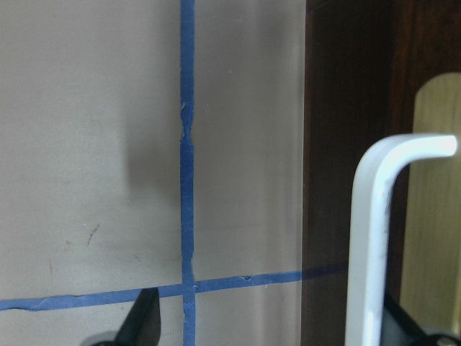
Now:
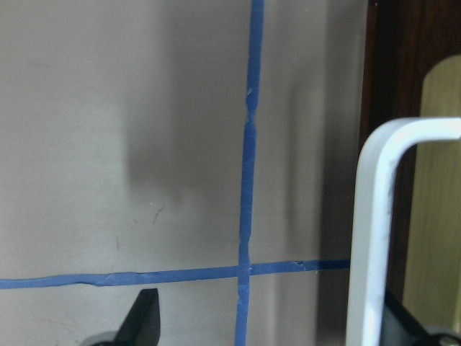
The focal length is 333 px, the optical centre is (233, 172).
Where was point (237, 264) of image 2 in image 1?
[180, 282]
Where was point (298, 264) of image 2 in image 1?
[246, 279]
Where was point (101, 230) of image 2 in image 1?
[33, 253]
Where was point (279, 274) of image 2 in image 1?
[227, 291]
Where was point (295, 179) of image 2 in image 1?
[238, 193]
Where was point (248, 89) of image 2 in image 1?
[182, 103]
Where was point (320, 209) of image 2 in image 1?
[266, 222]
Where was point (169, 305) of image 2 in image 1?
[111, 327]
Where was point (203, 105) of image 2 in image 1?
[134, 121]
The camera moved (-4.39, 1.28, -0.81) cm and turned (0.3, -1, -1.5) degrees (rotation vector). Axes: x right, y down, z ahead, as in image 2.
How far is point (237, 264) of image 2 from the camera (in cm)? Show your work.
In image 1: (180, 282)
Lens distortion: small
Without the rotation = (180, 282) rotated by (-0.3, 1, 1.5) degrees = (183, 282)
Disparity in x = 183 − 237 = -54 px
Pixels from centre = 183 − 233 = -50 px
Depth = (focal length × move right − pixels from centre × move ahead) / disparity = (333 × (-4.39) − (-50) × (-0.81)) / (-54) = (-1461.87 − 40.5) / (-54) = -1502.37 / (-54) = 27.8 cm
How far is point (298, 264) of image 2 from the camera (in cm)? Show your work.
In image 1: (246, 279)
Lens distortion: small
Without the rotation = (246, 279) rotated by (-0.3, 1, 1.5) degrees = (249, 281)
Disparity in x = 249 − 298 = -49 px
Pixels from centre = 249 − 233 = 16 px
Depth = (focal length × move right − pixels from centre × move ahead) / disparity = (333 × (-4.39) − 16 × (-0.81)) / (-49) = (-1461.87 − (-12.96)) / (-49) = -1448.91 / (-49) = 29.6 cm
